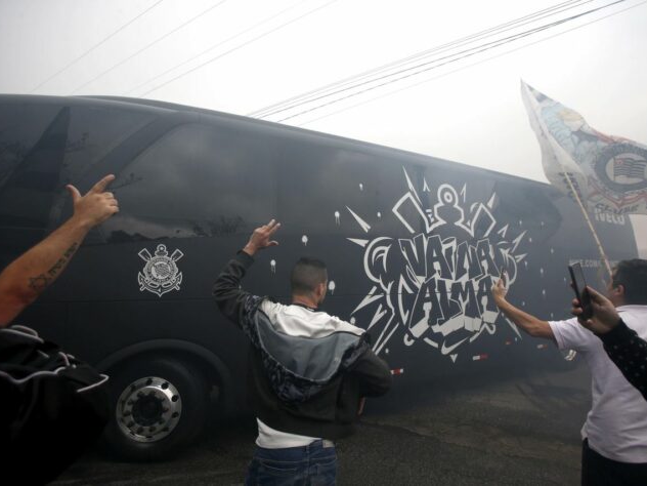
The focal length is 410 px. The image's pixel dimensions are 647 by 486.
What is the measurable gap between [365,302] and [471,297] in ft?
5.97

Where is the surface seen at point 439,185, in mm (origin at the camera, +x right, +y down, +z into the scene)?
(1566, -778, 5434)

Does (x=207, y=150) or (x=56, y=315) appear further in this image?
(x=207, y=150)

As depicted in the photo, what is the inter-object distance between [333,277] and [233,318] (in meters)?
2.38

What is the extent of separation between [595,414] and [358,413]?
1.19 meters

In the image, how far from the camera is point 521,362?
632cm

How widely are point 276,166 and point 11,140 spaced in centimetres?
221

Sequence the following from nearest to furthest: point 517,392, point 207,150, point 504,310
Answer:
point 504,310 → point 207,150 → point 517,392

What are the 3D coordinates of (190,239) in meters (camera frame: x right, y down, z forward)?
(-1.18, -0.03, 3.68)

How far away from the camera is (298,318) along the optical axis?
6.03 ft

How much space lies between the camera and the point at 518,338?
6.17 meters

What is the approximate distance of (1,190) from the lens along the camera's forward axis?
10.6ft

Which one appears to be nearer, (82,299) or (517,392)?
(82,299)

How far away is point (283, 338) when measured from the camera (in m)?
1.78

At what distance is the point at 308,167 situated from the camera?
4470 mm

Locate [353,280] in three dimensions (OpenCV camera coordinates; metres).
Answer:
(0.34, 0.41, 4.51)

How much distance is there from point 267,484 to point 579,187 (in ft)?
14.3

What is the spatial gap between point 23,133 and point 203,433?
305cm

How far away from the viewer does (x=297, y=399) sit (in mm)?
1709

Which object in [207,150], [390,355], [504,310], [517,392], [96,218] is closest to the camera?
[96,218]

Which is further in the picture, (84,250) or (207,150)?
(207,150)

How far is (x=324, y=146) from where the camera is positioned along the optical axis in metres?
4.65

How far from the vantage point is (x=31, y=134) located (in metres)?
3.41
